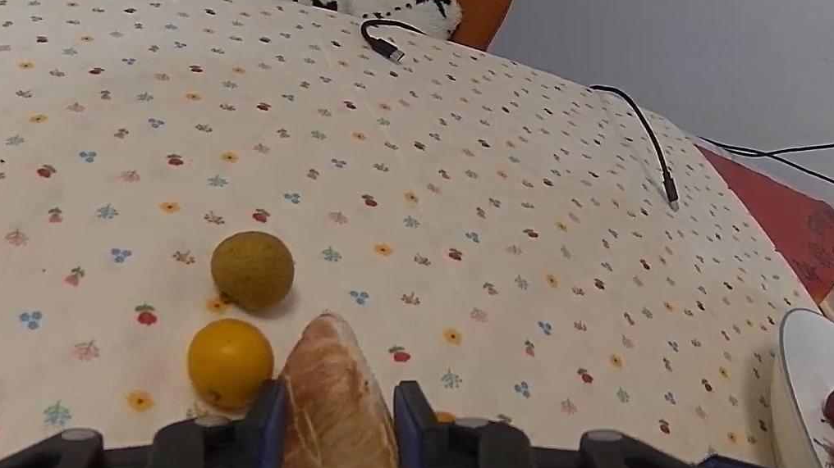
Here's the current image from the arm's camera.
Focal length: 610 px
**Question:** Once the photo is flipped top to bottom, which side of the frame holds the brown-green round fruit near <252, 268>, right or left?
**Answer:** left

**Question:** After spinning the image half a turn, is the brown-green round fruit near <252, 268> on the left-hand side?
**Answer:** no

